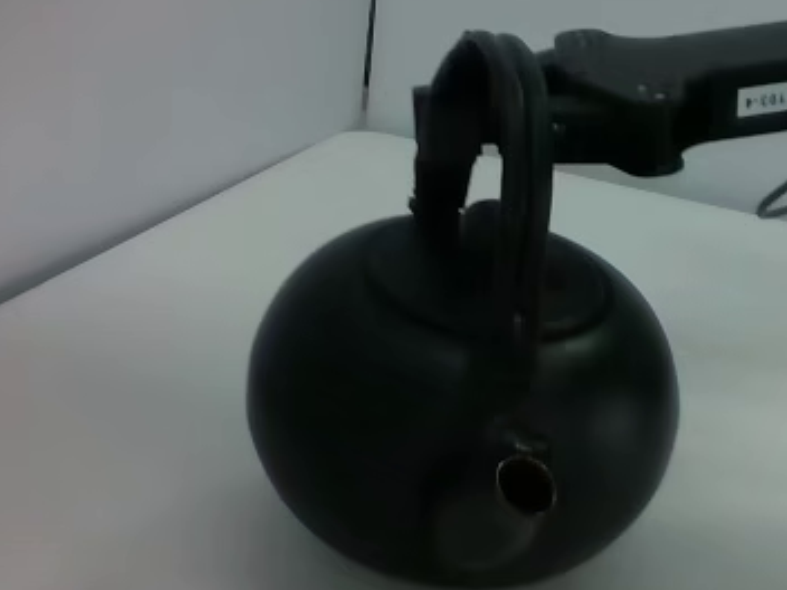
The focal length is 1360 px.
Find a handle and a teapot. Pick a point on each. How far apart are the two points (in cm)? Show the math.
Handle: at (481, 74), depth ≈ 38.5 cm
Teapot: at (461, 401), depth ≈ 37.3 cm
Difference in the image plane ≈ 9.2 cm
Depth difference = 38.5 - 37.3 = 1.2 cm
Total distance = √(difference in the image plane² + depth difference²) = √(9.2² + 1.2²) = 9.3 cm
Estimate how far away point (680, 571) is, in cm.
46.4
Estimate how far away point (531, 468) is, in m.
0.369
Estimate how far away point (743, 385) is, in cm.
60.1
